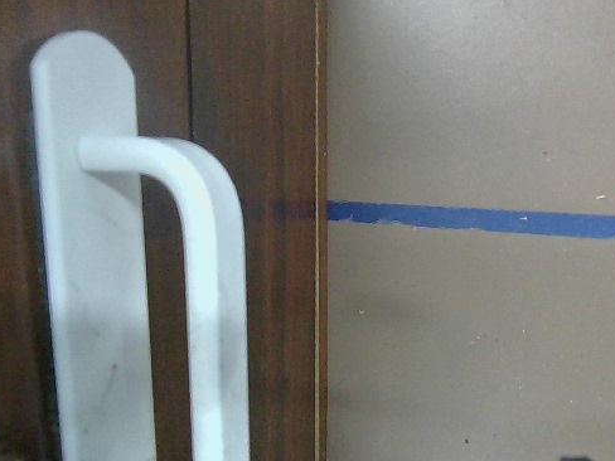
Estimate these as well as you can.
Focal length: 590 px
Which of the two, the point at column 223, row 91 or the point at column 587, row 265, is further from the camera?
Answer: the point at column 587, row 265
Please report the distance between the lens and the point at column 223, row 39.
Answer: 187 mm
Which is nearer to us in this shot, the point at column 125, row 362 or the point at column 49, row 142?
Answer: the point at column 49, row 142
Range to the point at column 197, row 451?
Answer: 121 mm
